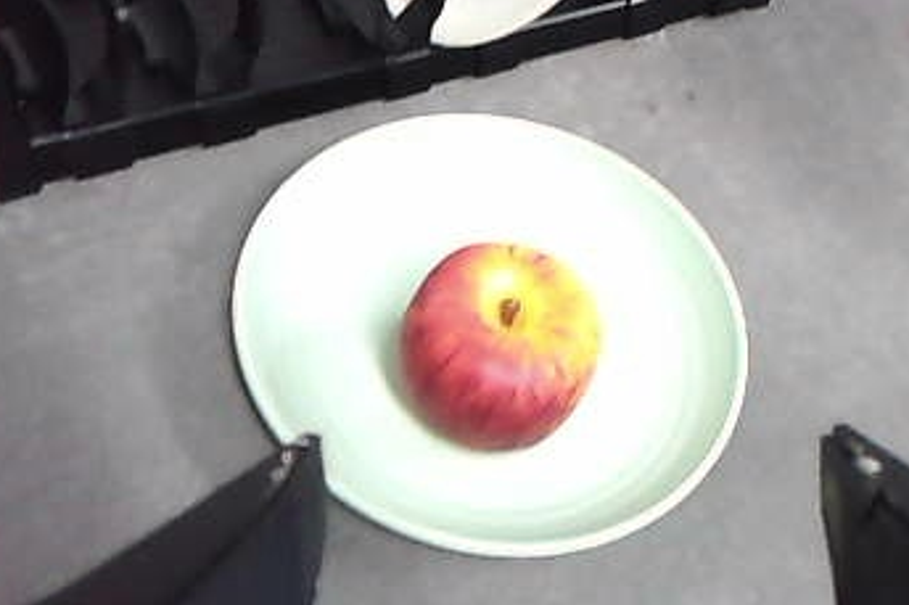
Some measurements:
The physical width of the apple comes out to seven centimetres.
